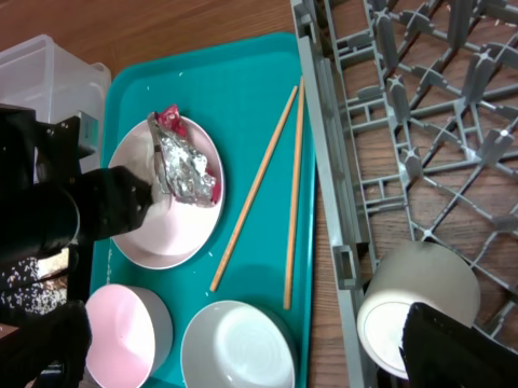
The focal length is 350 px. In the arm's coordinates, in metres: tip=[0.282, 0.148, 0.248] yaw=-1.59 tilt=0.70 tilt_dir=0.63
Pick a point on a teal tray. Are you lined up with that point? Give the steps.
Teal tray: pixel (230, 81)
Spot straight below the gripper: (352, 268)
Gap right in the image ≈ -0.150 m
Gap up in the image ≈ 0.199 m
Image right, in the arm's axes = (cos(yaw), sin(yaw)) = (cos(-1.59), sin(-1.59)) = (-0.019, -1.000)
Image up, in the arm's axes = (-sin(yaw), cos(yaw)) = (1.000, -0.019)
Move = gap right × image right + gap up × image up = -0.150 × (-0.019, -1.000) + 0.199 × (1.000, -0.019) = (0.202, 0.146) m
Target = tip + move = (0.282, 0.148) + (0.202, 0.146) = (0.484, 0.294) m
Distance to move = √(0.202² + 0.146²) = 0.249 m
Lined up (within 0.02 m)? 0.249 ≥ 0.02, so no
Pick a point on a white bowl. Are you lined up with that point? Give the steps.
White bowl: pixel (173, 235)
Spot straight below the gripper: (352, 268)
Gap right in the image ≈ -0.224 m
Gap up in the image ≈ 0.019 m
Image right, in the arm's axes = (cos(yaw), sin(yaw)) = (cos(-1.59), sin(-1.59)) = (-0.019, -1.000)
Image up, in the arm's axes = (-sin(yaw), cos(yaw)) = (1.000, -0.019)
Move = gap right × image right + gap up × image up = -0.224 × (-0.019, -1.000) + 0.019 × (1.000, -0.019) = (0.023, 0.224) m
Target = tip + move = (0.282, 0.148) + (0.023, 0.224) = (0.305, 0.372) m
Distance to move = √(0.023² + 0.224²) = 0.225 m
Lined up (within 0.02 m)? 0.225 ≥ 0.02, so no
